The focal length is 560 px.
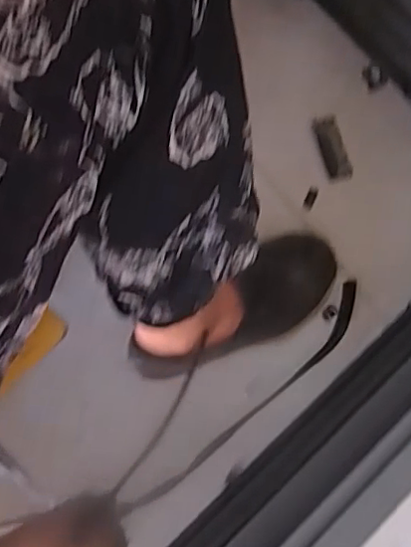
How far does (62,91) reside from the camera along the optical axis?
0.204 m

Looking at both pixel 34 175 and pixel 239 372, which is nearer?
pixel 34 175

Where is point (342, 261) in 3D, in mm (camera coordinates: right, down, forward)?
(159, -16, 636)

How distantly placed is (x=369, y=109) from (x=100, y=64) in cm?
53.9

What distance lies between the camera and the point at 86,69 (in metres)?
0.204

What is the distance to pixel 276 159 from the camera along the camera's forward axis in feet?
2.226

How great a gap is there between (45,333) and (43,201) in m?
0.240

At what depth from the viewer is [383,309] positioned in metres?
0.617

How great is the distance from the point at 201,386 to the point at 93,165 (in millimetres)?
420

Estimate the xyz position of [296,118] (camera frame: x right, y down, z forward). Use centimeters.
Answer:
(11.4, -19.4, 68.2)

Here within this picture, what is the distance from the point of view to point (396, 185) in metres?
0.644

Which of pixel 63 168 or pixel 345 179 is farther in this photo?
pixel 345 179

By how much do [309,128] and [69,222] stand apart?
0.482 metres

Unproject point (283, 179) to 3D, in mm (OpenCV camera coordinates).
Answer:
(95, -115, 667)

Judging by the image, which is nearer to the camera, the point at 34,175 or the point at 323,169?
the point at 34,175

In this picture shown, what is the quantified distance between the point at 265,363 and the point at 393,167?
27.7cm

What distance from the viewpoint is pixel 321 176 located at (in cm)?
66.5

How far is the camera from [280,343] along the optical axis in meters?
0.621

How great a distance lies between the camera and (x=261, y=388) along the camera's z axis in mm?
630

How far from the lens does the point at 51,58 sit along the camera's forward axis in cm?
19.7

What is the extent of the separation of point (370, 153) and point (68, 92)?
0.524 meters
